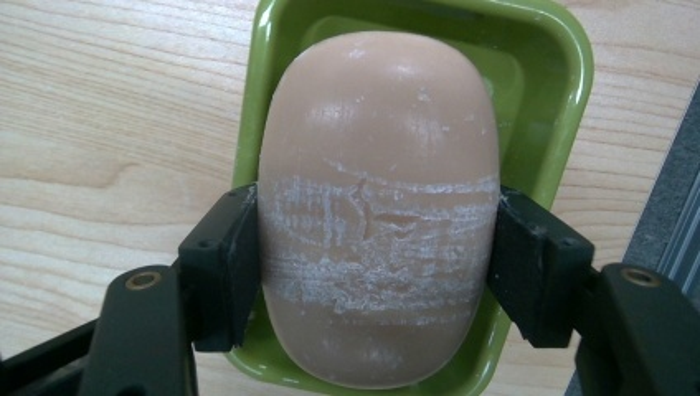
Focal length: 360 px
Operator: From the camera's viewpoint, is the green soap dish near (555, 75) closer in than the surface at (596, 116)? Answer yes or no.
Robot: yes
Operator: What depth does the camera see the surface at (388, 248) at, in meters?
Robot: 0.075m from the camera.
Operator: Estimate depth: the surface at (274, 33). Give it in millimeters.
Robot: 99mm.
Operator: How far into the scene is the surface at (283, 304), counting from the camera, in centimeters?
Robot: That's 8.5cm.
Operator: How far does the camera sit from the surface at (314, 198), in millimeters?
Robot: About 74mm from the camera.
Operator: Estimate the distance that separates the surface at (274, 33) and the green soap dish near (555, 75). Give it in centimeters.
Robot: About 8.1cm apart.
